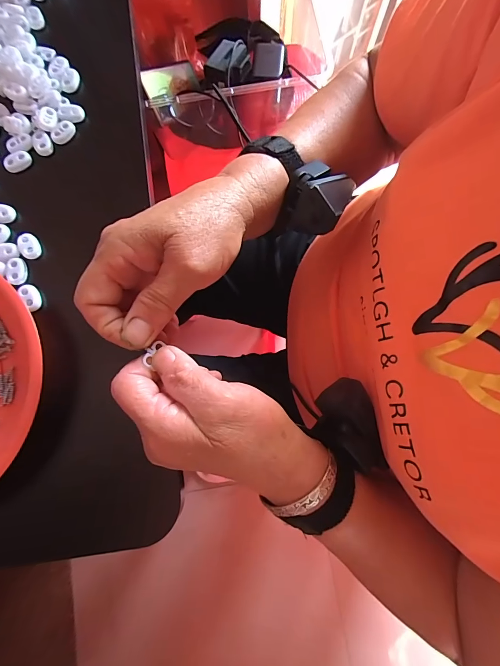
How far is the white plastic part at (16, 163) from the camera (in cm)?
28.4
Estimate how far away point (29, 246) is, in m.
0.268
